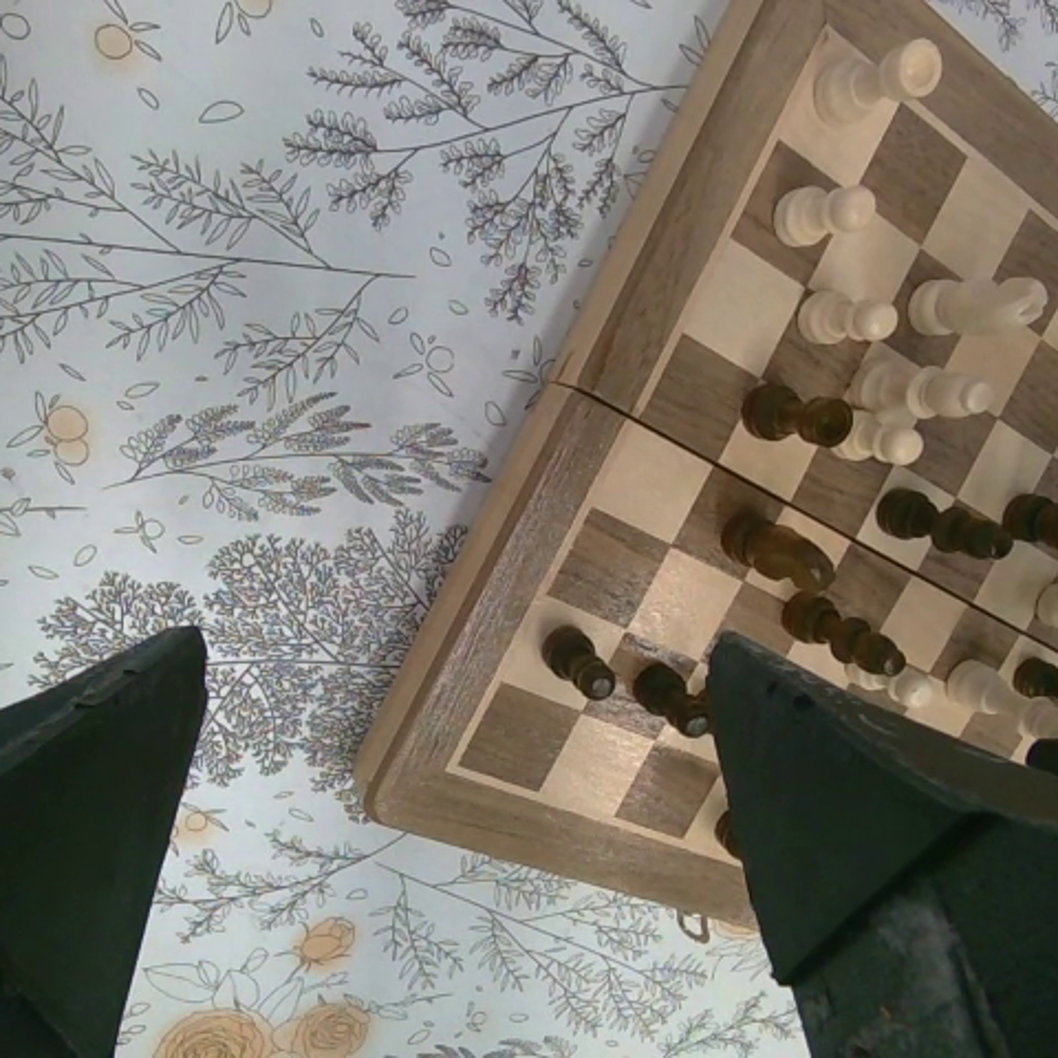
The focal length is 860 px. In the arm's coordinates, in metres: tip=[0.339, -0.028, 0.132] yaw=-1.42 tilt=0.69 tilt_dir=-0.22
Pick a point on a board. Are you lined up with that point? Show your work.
Board: pixel (486, 759)
Where the gripper would land if lowered straight down: (342, 514)
Gap right in the image ≈ 0.039 m
Gap up in the image ≈ -0.075 m
Image right, in the arm's axes = (cos(yaw), sin(yaw)) = (cos(-1.42), sin(-1.42)) = (0.150, -0.989)
Image up, in the arm's axes = (-sin(yaw), cos(yaw)) = (0.989, 0.150)
Move = gap right * image right + gap up * image up = 0.039 * (0.150, -0.989) + (-0.075) * (0.989, 0.150) = (-0.068, -0.050) m
Goal = tip + move = (0.339, -0.028) + (-0.068, -0.050) = (0.271, -0.078) m
Length of the move = sqrt((-0.068)^2 + (-0.050)^2) = 0.084 m
Lined up (within 0.02 m)? 0.084 >= 0.02, so no
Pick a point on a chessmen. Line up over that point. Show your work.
Chessmen: pixel (774, 413)
Where the gripper would land if lowered straight down: (342, 514)
Gap right in the image ≈ 0.121 m
Gap up in the image ≈ 0.032 m
Image right, in the arm's axes = (cos(yaw), sin(yaw)) = (cos(-1.42), sin(-1.42)) = (0.150, -0.989)
Image up, in the arm's axes = (-sin(yaw), cos(yaw)) = (0.989, 0.150)
Move = gap right * image right + gap up * image up = 0.121 * (0.150, -0.989) + 0.032 * (0.989, 0.150) = (0.050, -0.115) m
Goal = tip + move = (0.339, -0.028) + (0.050, -0.115) = (0.389, -0.143) m
Length of the move = sqrt(0.050^2 + (-0.115)^2) = 0.125 m
Already lined up (within 0.02 m)? 0.125 >= 0.02, so no
